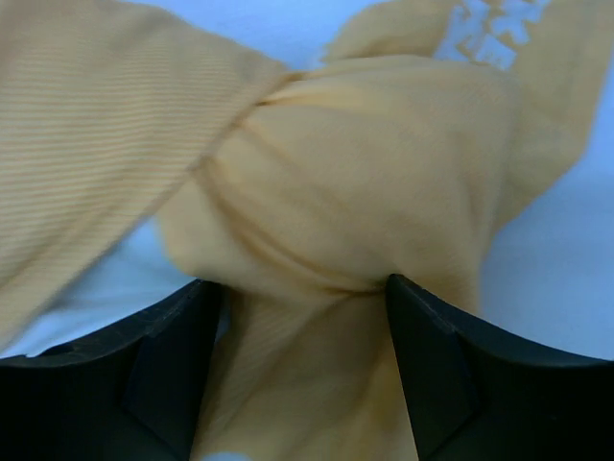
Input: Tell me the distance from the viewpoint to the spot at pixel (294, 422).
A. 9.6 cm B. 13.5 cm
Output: B
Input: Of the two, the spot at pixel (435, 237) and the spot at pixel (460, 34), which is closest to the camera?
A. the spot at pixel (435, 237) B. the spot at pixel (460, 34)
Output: A
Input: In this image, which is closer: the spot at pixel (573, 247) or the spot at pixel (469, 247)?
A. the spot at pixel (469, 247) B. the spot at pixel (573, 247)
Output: A
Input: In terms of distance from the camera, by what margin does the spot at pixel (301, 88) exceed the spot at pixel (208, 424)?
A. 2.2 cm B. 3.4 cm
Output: A
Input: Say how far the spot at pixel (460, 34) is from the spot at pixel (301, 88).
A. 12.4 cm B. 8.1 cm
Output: A
